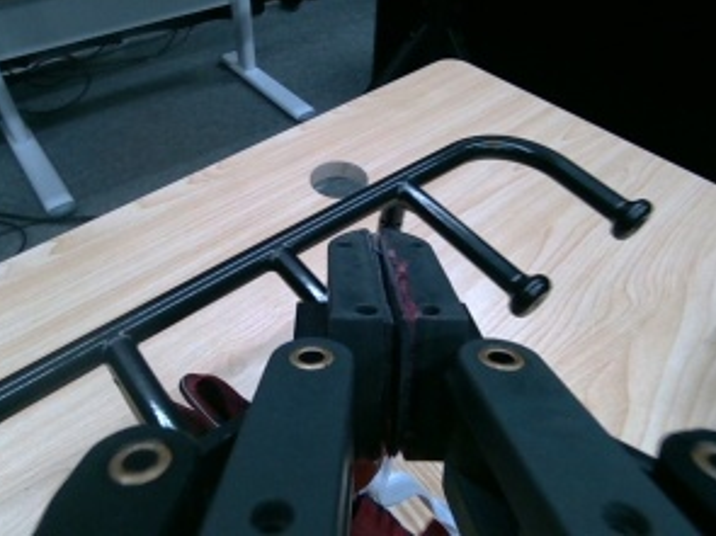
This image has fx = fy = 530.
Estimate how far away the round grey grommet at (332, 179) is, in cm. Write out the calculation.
Actual span ≈ 4.7 cm
Opposite edges: (311, 179), (367, 179)
Span in the image = 367 − 311 = 56 px
Distance from the camera = focal length × actual span / span in the image = 530 × 4.7 / 56 = 44.5 cm
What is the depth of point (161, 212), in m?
0.417
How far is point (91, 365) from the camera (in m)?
0.114
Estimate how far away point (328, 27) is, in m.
2.015
